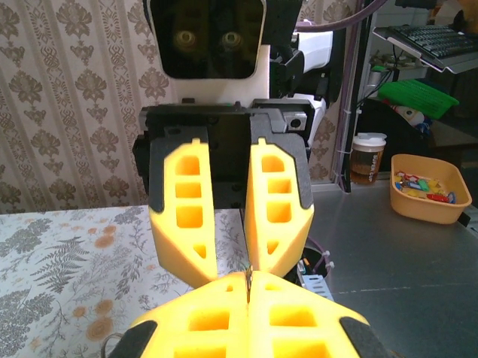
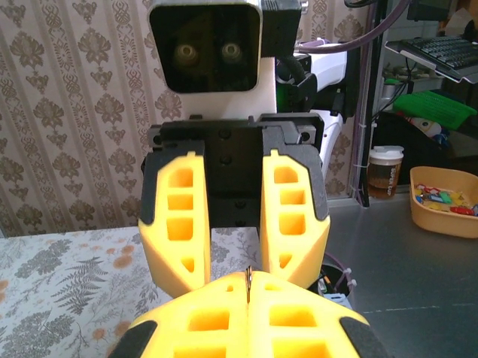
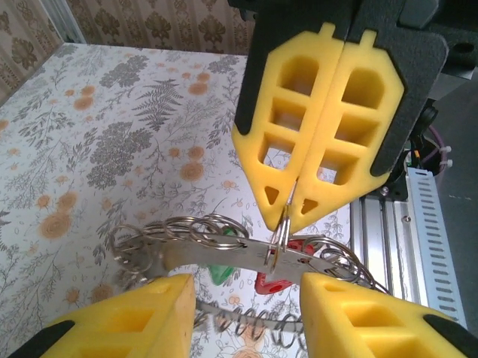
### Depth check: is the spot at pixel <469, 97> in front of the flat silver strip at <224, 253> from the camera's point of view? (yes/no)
No.

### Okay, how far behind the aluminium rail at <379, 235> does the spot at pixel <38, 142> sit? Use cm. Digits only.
13.7

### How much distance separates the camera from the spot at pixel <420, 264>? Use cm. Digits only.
38.4

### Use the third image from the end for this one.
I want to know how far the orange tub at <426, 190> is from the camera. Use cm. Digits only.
78.2

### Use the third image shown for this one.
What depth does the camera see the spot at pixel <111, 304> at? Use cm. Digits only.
7.2

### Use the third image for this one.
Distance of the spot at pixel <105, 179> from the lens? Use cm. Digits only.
49.1

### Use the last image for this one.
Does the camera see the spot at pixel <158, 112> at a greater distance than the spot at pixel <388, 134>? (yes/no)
Yes.

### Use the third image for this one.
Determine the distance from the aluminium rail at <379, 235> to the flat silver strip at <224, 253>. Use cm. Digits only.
36.4

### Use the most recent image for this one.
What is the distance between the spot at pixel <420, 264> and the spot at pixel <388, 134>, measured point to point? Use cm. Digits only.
38.1

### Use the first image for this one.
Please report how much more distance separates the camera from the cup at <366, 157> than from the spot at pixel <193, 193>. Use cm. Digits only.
66.2

